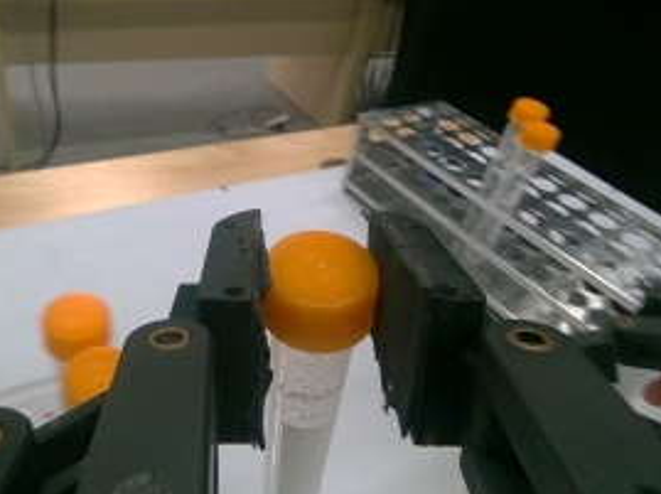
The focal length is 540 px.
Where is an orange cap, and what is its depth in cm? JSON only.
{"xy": [77, 318], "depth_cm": 16.4}
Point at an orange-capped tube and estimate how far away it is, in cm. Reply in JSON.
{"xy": [320, 303], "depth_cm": 8.8}
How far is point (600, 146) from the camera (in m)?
1.08
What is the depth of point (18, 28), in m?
1.34
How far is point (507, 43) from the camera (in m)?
1.26
